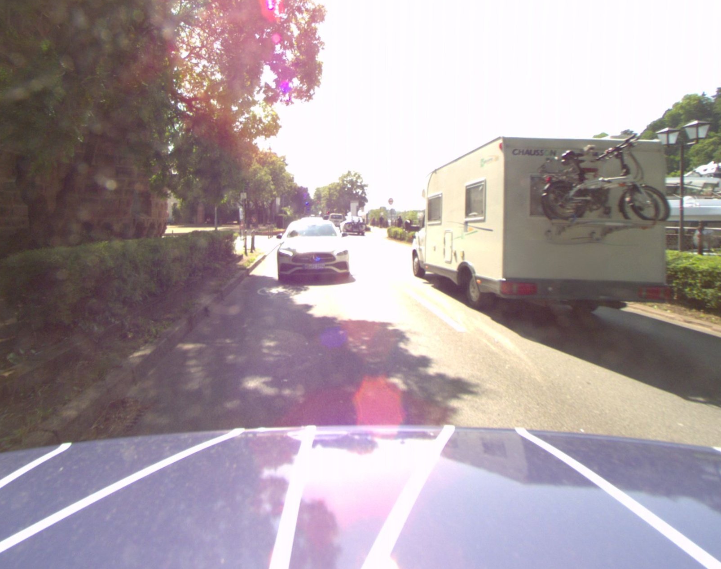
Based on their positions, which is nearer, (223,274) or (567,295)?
(567,295)

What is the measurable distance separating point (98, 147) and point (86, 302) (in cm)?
1316

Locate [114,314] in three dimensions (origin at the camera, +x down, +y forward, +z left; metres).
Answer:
(0.36, 4.72, 2.99)

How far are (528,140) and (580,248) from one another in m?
1.37

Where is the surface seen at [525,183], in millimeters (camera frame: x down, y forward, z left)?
(-1219, 5006, -1926)

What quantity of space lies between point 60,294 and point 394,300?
5.71m

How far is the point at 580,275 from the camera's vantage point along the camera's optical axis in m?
5.00

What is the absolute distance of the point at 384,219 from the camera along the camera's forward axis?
173ft

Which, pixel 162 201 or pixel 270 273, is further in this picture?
pixel 162 201

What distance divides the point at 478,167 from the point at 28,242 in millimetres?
10542

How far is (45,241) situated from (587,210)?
1215cm

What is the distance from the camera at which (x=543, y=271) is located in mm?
4913

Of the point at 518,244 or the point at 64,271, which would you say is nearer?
the point at 64,271

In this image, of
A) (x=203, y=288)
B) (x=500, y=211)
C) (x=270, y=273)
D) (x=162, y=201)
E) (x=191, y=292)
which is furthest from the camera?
(x=162, y=201)

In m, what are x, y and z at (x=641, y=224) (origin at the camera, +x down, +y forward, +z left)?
(-0.67, 4.64, -2.90)

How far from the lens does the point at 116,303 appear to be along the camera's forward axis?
472 centimetres

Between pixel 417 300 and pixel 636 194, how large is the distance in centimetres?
452

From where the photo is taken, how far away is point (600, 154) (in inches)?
192

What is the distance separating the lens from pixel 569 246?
16.3ft

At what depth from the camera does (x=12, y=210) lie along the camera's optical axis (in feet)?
36.8

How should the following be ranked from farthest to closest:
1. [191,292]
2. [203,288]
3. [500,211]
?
1. [203,288]
2. [191,292]
3. [500,211]

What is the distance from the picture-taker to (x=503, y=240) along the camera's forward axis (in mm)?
5582

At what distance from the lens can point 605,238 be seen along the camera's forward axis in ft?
14.3
